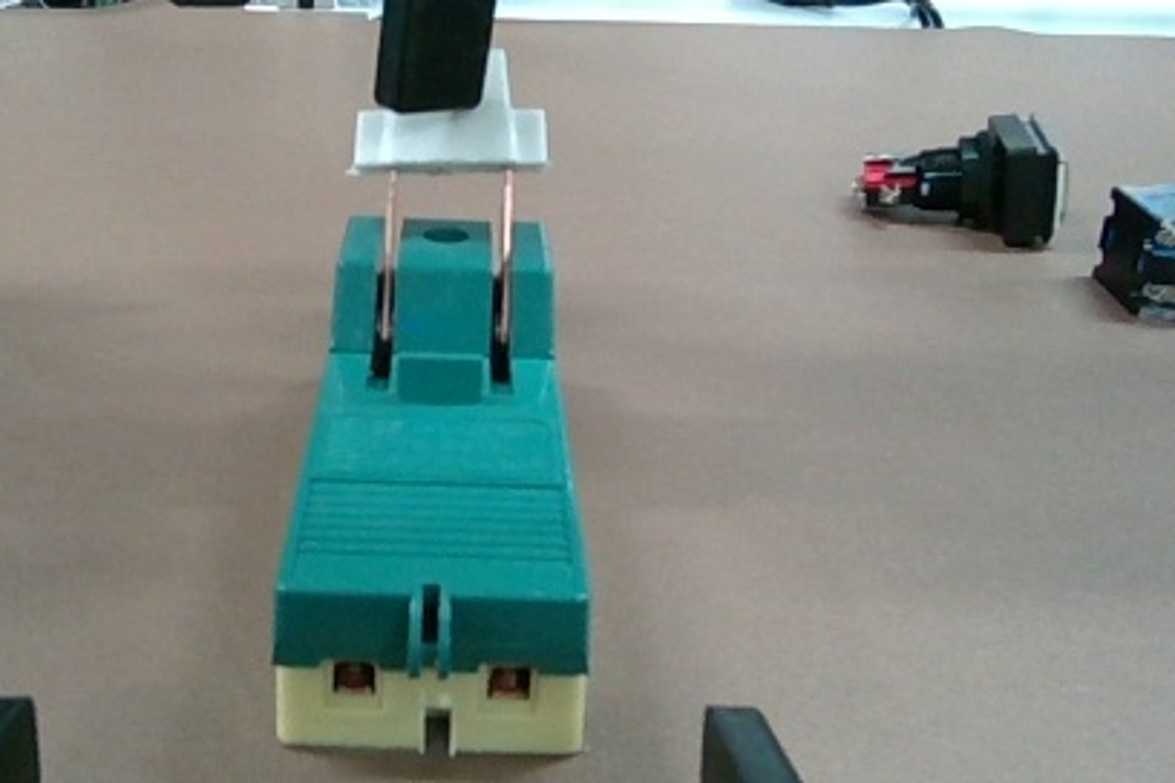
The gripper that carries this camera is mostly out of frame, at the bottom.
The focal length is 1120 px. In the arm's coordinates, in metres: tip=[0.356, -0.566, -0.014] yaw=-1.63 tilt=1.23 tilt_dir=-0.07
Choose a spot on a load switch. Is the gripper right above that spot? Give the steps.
Load switch: pixel (430, 505)
Where the gripper would land: (373, 765)
Gap right in the picture ≈ 0.008 m
Gap up in the picture ≈ 0.019 m
Picture right, in the arm's axes = (cos(yaw), sin(yaw)) = (cos(-1.63), sin(-1.63)) = (-0.059, -0.998)
Picture up, in the arm's axes = (-sin(yaw), cos(yaw)) = (0.998, -0.059)
Move = gap right × picture right + gap up × picture up = 0.008 × (-0.059, -0.998) + 0.019 × (0.998, -0.059) = (0.018, -0.009) m
New position = tip + move = (0.356, -0.566) + (0.018, -0.009) = (0.374, -0.575) m
Length of the move = √(0.018² + (-0.009)²) = 0.02012 m
Lined up (within 0.02 m)? 0.02012 ≥ 0.02, so no
